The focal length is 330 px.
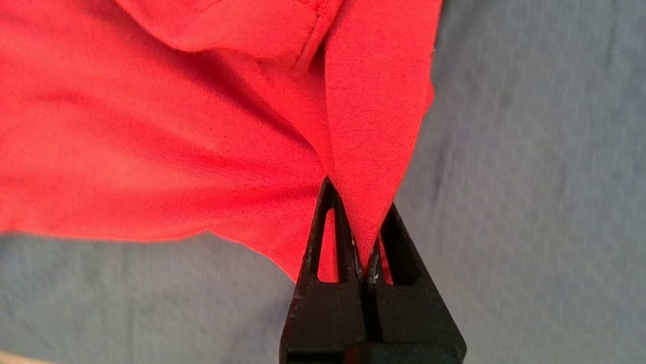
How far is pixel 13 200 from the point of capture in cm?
14.7

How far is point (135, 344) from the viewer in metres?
0.19

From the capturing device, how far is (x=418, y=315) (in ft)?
0.24

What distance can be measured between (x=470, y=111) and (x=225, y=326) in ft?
0.54

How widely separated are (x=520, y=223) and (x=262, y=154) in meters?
0.12

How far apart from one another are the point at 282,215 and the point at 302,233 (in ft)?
0.04

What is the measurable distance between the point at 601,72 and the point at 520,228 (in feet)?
0.23

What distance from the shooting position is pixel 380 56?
4.01 inches

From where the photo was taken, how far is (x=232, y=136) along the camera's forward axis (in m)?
0.13

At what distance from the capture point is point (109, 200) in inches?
5.75

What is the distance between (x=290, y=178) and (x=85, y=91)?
0.297 ft

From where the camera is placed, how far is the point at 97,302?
18.2cm

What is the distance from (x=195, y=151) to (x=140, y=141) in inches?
0.95

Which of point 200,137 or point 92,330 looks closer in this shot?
point 200,137

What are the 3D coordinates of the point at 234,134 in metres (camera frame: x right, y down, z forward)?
(-0.035, -0.019, 0.128)

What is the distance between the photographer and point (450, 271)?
155mm

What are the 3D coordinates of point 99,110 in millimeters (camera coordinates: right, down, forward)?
(-93, -30, 133)

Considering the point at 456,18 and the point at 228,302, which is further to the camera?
the point at 228,302

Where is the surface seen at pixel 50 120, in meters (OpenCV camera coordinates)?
(-0.117, -0.027, 0.137)

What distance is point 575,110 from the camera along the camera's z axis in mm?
129
